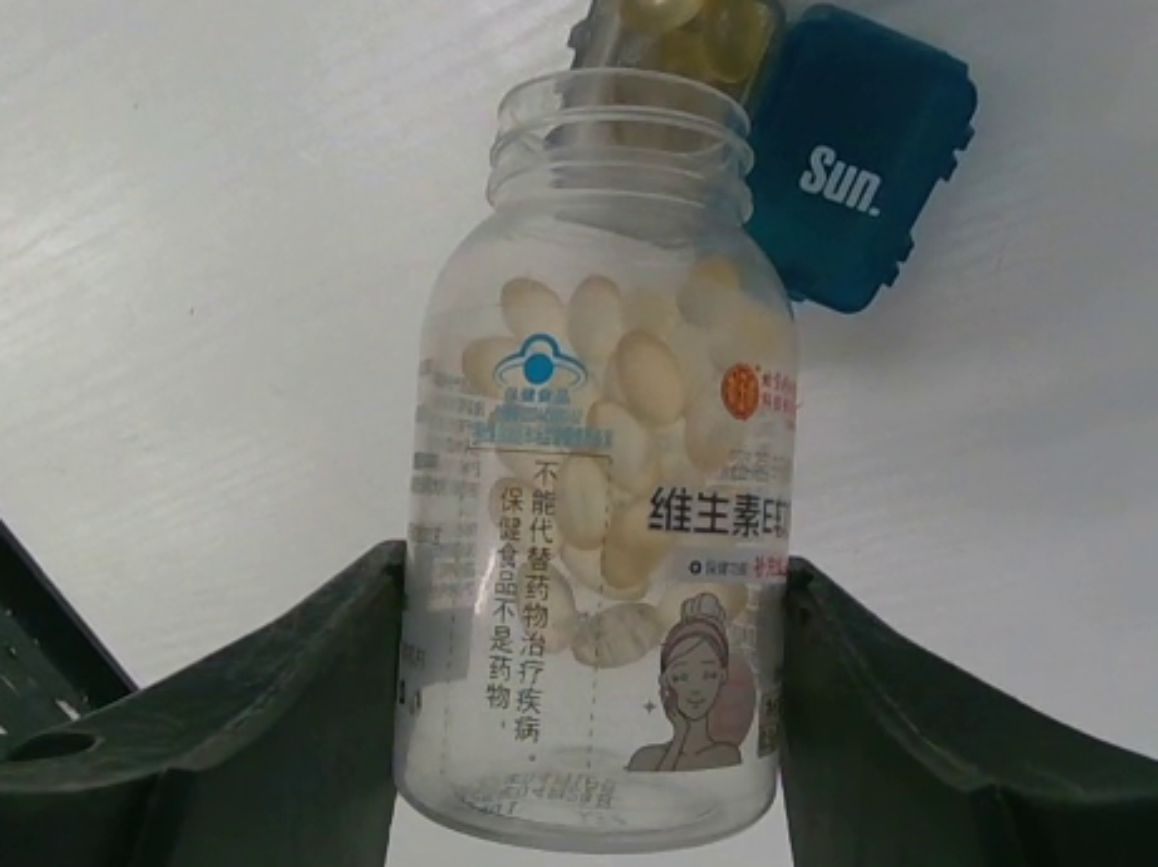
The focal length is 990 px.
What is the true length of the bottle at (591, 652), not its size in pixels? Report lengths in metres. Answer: Roughly 0.089 metres
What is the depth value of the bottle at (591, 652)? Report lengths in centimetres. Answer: Roughly 10.6 centimetres
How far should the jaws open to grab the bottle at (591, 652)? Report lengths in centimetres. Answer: Roughly 4.5 centimetres
